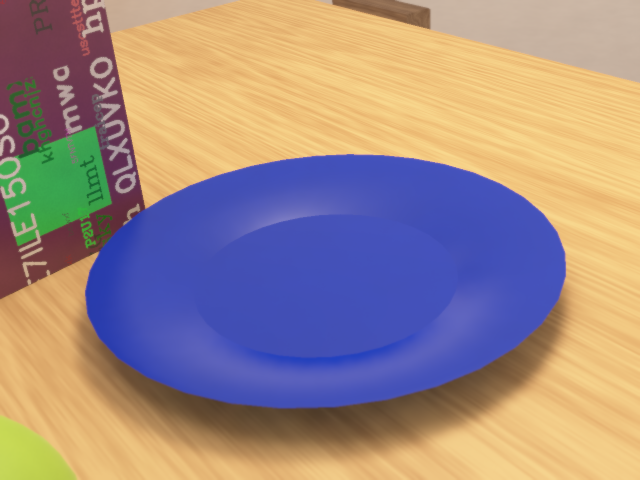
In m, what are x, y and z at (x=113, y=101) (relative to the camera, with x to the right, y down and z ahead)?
(-0.092, -0.062, 0.382)

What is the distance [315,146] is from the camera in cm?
48.9

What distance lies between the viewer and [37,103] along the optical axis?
0.35 meters

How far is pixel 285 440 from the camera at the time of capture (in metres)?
0.28

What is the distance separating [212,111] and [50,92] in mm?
199

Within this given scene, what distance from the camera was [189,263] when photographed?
0.37 meters

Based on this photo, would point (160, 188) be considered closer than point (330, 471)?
No

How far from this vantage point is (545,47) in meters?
3.00

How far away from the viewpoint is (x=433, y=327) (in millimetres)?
319

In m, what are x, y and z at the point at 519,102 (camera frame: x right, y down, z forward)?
(0.123, -0.084, 0.524)

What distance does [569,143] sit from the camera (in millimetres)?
467

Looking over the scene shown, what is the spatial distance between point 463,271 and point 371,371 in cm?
8.2

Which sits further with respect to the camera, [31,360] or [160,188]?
[160,188]

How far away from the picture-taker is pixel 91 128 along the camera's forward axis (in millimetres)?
378

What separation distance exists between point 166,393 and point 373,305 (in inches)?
3.45

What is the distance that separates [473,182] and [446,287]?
0.07m

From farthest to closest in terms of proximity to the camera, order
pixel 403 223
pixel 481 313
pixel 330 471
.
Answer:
pixel 403 223 > pixel 481 313 > pixel 330 471
